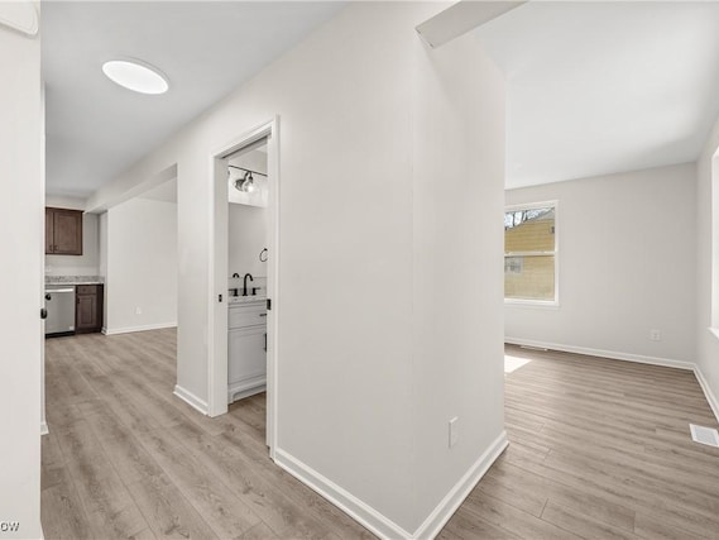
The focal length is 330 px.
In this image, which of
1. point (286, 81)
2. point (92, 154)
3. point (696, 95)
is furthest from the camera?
point (92, 154)

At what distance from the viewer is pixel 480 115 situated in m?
2.01

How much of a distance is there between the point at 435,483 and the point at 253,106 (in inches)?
101

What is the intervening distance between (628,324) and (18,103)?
613 cm

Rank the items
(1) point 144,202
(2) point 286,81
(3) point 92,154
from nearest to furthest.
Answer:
(2) point 286,81 < (3) point 92,154 < (1) point 144,202

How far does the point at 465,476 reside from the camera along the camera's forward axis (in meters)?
1.86

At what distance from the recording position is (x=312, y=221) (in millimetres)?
1900

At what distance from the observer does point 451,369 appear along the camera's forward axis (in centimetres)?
175

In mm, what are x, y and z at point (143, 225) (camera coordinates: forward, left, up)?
(6703, 4404, 901)

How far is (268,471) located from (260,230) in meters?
2.93

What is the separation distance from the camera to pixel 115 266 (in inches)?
248

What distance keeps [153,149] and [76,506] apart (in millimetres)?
3411

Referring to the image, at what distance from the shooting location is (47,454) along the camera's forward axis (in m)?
2.17

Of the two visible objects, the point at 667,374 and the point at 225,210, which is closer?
the point at 225,210

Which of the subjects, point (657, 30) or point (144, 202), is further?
point (144, 202)

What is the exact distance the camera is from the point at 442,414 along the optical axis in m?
1.66

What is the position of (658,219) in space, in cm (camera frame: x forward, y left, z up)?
(437, -383, 65)

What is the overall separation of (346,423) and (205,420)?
1593mm

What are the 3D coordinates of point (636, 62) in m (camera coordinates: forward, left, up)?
(2.20, -1.78, 1.34)

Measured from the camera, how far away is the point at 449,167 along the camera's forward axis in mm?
1703

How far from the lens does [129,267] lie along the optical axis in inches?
256

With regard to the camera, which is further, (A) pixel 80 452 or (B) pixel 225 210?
(B) pixel 225 210

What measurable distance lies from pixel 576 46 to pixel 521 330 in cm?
438
